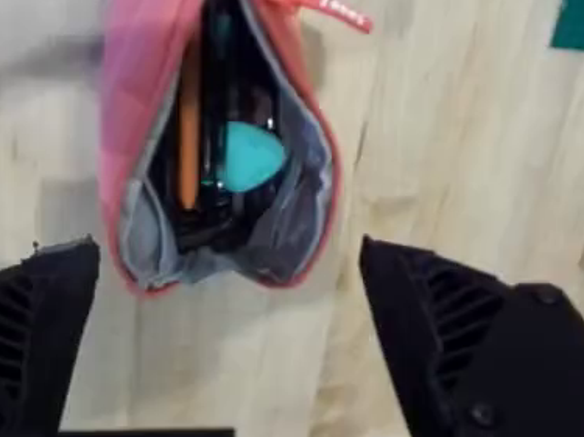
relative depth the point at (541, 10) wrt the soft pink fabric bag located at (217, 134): 6.0 cm
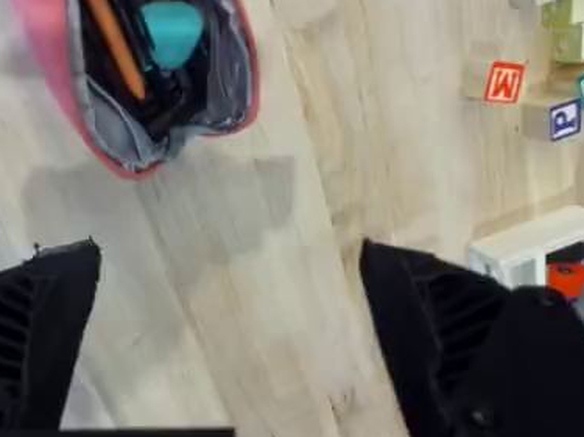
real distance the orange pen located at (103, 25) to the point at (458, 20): 26.8 cm
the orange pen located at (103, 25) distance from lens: 32.4 cm
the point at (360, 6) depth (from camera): 41.7 cm
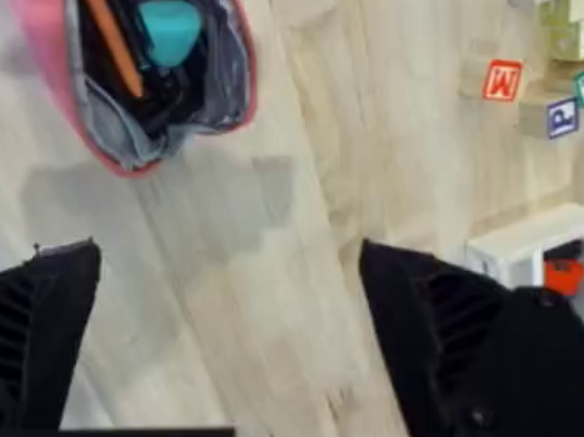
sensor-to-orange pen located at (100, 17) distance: 32.0 cm
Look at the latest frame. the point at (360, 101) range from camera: 44.2 cm
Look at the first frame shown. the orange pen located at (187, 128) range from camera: 30.0 cm
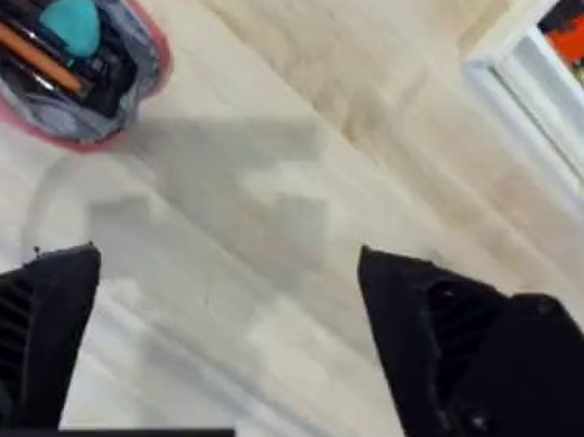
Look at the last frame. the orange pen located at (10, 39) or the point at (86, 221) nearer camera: the orange pen located at (10, 39)
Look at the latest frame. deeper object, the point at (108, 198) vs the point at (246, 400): the point at (246, 400)
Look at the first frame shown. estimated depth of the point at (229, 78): 30.3 cm
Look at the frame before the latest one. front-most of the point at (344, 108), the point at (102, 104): the point at (102, 104)
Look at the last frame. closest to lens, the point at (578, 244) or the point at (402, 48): the point at (402, 48)
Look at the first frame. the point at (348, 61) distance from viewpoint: 34.9 cm
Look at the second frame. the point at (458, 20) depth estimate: 44.8 cm
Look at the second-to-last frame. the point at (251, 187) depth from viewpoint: 43.2 cm
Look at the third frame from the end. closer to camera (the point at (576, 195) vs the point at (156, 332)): the point at (156, 332)
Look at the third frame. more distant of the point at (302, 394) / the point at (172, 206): the point at (302, 394)
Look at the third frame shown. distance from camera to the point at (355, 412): 54.7 cm
